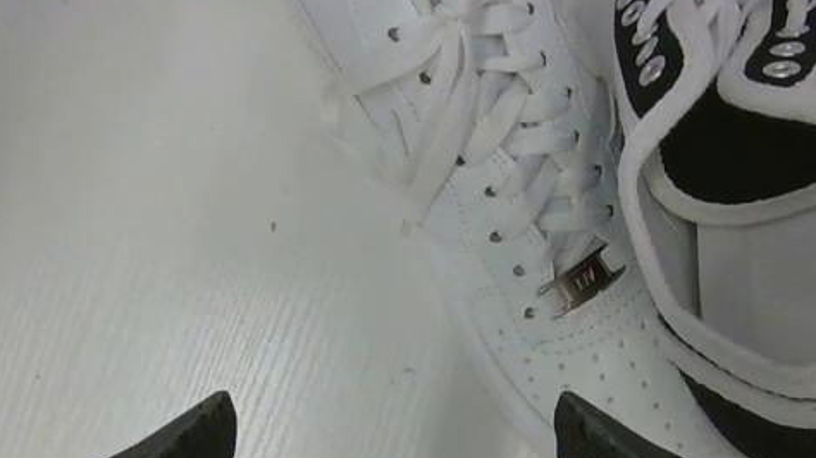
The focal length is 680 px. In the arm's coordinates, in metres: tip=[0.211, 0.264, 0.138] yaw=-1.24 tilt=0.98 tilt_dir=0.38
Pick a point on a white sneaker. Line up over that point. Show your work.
White sneaker: pixel (474, 104)
Going straight down, the gripper lands at: (413, 403)
Offset right in the picture ≈ 0.021 m
Offset up in the picture ≈ 0.083 m
Picture right, in the arm's axes = (cos(yaw), sin(yaw)) = (cos(-1.24), sin(-1.24)) = (0.325, -0.946)
Picture up, in the arm's axes = (-sin(yaw), cos(yaw)) = (0.946, 0.325)
Move = offset right × picture right + offset up × picture up = 0.021 × (0.325, -0.946) + 0.083 × (0.946, 0.325) = (0.085, 0.007) m
Goal = tip + move = (0.211, 0.264) + (0.085, 0.007) = (0.296, 0.271) m
Length of the move = √(0.085² + 0.007²) = 0.085 m
Lined up before the move (within 0.02 m)? 0.085 ≥ 0.02, so no
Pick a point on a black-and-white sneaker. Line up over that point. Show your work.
Black-and-white sneaker: pixel (784, 74)
Going straight down, the gripper lands at: (413, 403)
Offset right in the picture ≈ 0.101 m
Offset up in the picture ≈ 0.086 m
Picture right, in the arm's axes = (cos(yaw), sin(yaw)) = (cos(-1.24), sin(-1.24)) = (0.325, -0.946)
Picture up, in the arm's axes = (-sin(yaw), cos(yaw)) = (0.946, 0.325)
Move = offset right × picture right + offset up × picture up = 0.101 × (0.325, -0.946) + 0.086 × (0.946, 0.325) = (0.114, -0.068) m
Goal = tip + move = (0.211, 0.264) + (0.114, -0.068) = (0.325, 0.196) m
Length of the move = √(0.114² + (-0.068)²) = 0.133 m
Lined up before the move (within 0.02 m)? 0.133 ≥ 0.02, so no
